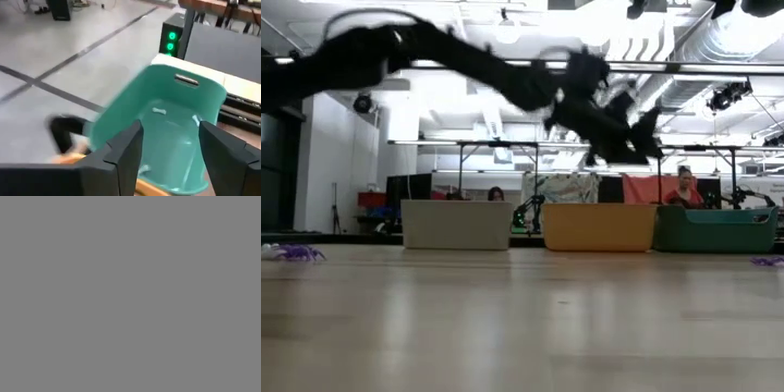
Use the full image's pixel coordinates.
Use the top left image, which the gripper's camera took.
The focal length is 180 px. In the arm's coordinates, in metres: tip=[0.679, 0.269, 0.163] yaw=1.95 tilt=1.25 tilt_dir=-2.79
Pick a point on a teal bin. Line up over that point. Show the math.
Teal bin: at (161, 125)
Spot straight below the gripper: (161, 187)
Offset right in the picture ≈ 0.010 m
Offset up in the picture ≈ 0.138 m
Picture right, in the arm's axes = (cos(yaw), sin(yaw)) = (cos(1.95), sin(1.95)) = (-0.370, 0.929)
Picture up, in the arm's axes = (-sin(yaw), cos(yaw)) = (-0.929, -0.370)
Move = offset right * picture right + offset up * picture up = 0.010 * (-0.370, 0.929) + 0.138 * (-0.929, -0.370) = (-0.132, -0.042) m
Goal = tip + move = (0.679, 0.269) + (-0.132, -0.042) = (0.547, 0.227) m
Length of the move = sqrt((-0.132)^2 + (-0.042)^2) = 0.139 m
Lined up before the move (within 0.02 m)? 0.139 >= 0.02, so no
